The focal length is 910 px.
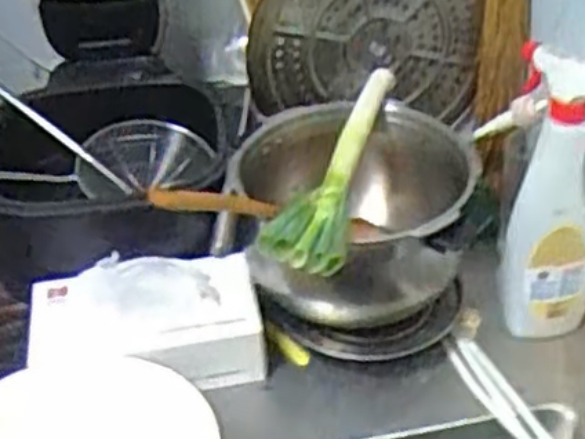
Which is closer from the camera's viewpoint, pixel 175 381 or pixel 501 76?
pixel 175 381

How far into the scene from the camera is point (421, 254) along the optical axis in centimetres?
81.7

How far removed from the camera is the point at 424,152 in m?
0.915

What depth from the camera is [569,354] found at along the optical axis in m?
0.924

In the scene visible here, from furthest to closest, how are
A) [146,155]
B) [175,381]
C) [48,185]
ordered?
[146,155] > [48,185] > [175,381]

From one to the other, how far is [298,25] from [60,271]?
0.357m

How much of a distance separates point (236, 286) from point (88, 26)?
15.38 inches

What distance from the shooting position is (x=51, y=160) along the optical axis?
1.019 m

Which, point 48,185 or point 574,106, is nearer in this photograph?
point 574,106

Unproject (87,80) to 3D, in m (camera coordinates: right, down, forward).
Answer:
(-0.241, -0.163, 1.082)

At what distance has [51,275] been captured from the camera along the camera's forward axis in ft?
2.900

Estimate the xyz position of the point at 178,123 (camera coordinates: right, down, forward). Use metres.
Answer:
(-0.125, -0.106, 1.009)

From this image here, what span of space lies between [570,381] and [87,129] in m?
0.613

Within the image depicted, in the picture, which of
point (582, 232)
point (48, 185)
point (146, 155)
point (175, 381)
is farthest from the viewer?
point (146, 155)

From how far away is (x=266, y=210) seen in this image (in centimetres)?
78.1

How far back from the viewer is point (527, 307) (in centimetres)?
89.1

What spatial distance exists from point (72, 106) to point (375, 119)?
1.278 feet

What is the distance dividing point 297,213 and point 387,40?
0.275 meters

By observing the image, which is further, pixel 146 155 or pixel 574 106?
pixel 146 155

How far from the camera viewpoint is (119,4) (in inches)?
41.26

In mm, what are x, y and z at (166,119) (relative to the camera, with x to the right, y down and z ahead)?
(-140, -111, 1020)

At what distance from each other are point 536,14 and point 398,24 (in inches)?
7.54

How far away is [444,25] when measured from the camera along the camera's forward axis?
1016 mm
